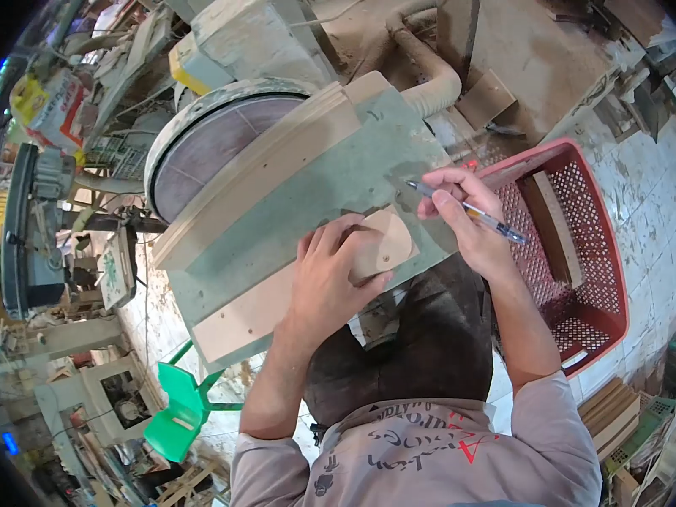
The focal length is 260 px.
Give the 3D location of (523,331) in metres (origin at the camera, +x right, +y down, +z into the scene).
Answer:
(0.222, 0.094, 0.244)

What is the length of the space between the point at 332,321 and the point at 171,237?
0.272 m

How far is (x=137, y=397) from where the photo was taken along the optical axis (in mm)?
1263

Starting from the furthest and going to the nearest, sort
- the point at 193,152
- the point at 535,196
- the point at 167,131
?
the point at 535,196
the point at 193,152
the point at 167,131

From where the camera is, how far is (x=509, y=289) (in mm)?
233

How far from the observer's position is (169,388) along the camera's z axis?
87.7 cm

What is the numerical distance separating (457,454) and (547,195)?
780mm

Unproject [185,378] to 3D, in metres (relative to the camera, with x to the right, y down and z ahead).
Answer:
(-0.631, 0.499, 0.838)

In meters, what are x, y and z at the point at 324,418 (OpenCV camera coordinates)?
(-0.030, 0.321, 0.435)

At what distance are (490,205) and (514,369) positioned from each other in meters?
0.256

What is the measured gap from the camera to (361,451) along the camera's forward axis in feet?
0.783

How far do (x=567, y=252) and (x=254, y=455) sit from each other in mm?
950

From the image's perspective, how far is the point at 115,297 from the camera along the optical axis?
68.8cm

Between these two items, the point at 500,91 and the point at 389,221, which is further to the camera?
the point at 500,91

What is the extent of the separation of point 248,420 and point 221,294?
19.7 cm

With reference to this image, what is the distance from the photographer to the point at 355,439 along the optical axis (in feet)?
0.943

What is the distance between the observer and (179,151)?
0.771 feet

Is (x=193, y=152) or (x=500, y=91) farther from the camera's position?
(x=500, y=91)

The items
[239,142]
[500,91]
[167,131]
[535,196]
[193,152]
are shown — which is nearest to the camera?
[167,131]

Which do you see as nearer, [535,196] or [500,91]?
[500,91]

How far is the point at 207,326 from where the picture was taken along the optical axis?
1.233ft

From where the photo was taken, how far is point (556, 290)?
0.699 m

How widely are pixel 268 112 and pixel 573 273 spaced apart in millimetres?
928
